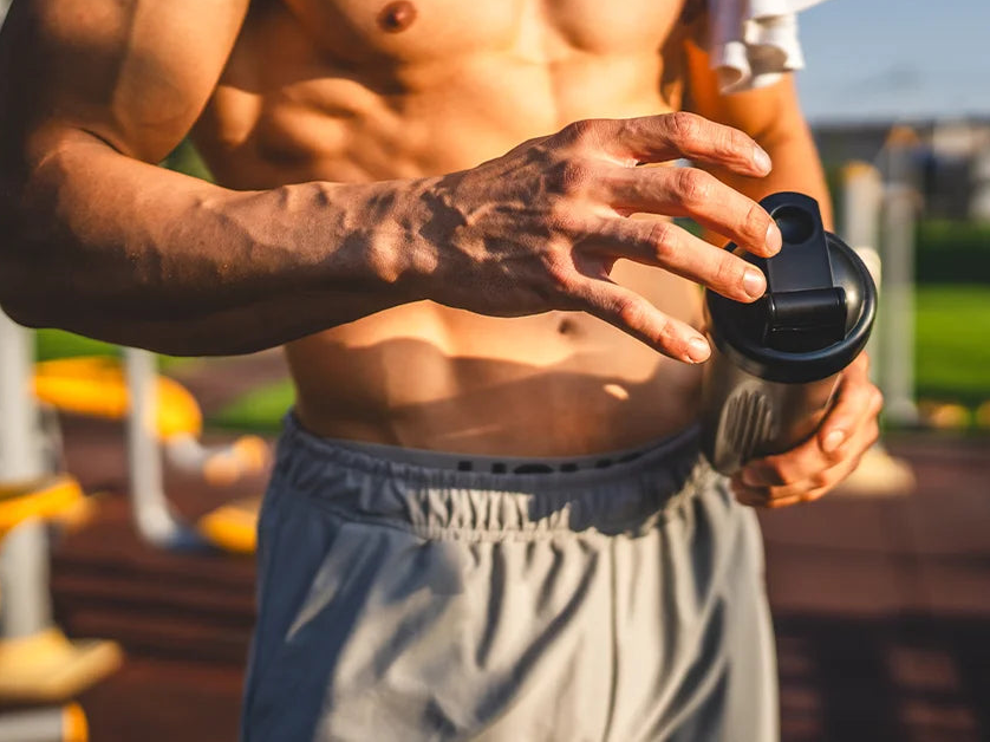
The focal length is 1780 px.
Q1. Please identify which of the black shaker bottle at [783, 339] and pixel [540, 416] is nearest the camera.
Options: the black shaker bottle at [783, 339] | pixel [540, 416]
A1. the black shaker bottle at [783, 339]

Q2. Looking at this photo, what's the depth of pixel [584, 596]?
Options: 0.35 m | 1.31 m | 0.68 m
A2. 1.31 m

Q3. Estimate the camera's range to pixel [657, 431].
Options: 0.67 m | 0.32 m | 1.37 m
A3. 1.37 m

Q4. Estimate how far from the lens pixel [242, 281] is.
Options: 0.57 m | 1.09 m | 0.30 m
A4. 1.09 m

